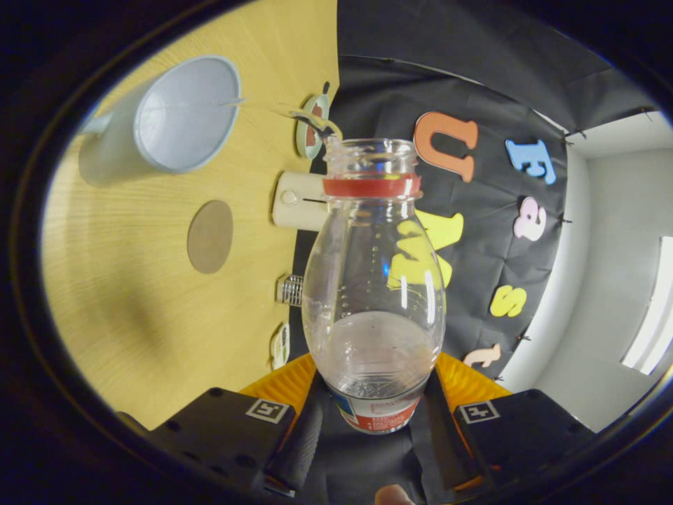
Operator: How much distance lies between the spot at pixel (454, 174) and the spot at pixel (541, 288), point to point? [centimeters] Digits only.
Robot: 94.5
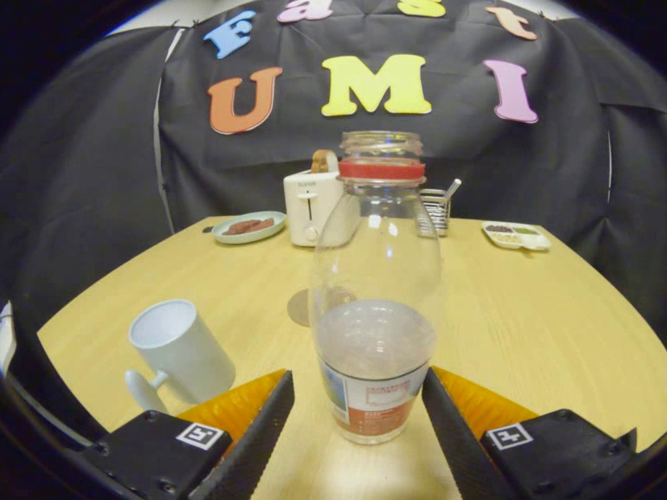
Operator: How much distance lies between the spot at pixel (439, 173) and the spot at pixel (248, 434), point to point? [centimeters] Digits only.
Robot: 81.8
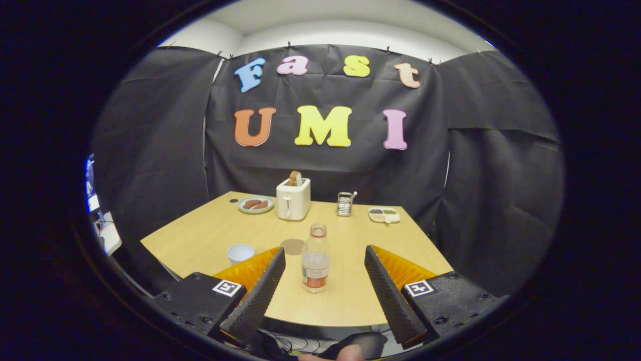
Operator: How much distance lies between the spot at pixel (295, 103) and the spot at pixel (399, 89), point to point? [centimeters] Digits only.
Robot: 72.6
